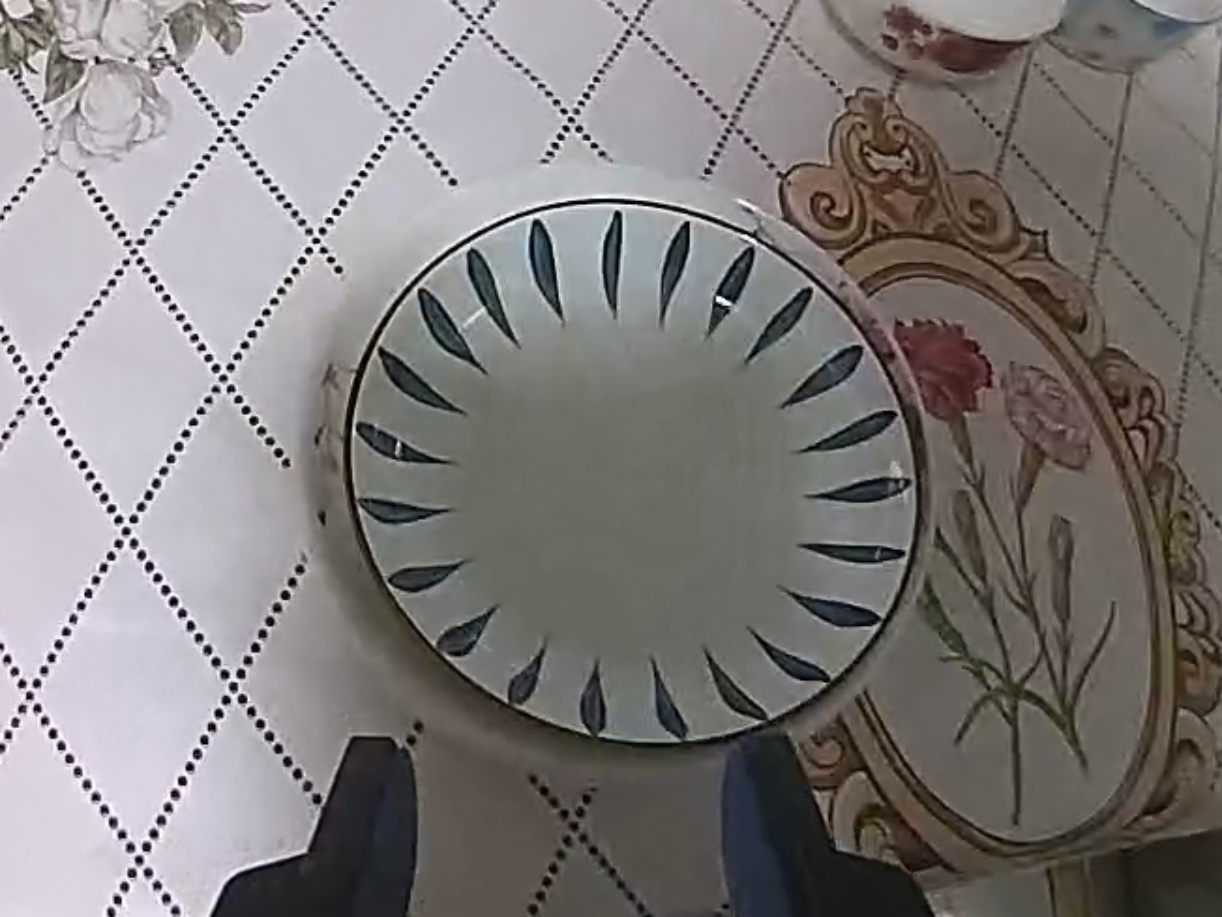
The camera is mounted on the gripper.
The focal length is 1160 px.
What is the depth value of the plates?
Close to 0.370m.
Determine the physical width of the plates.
Around 0.181m, I'd say.
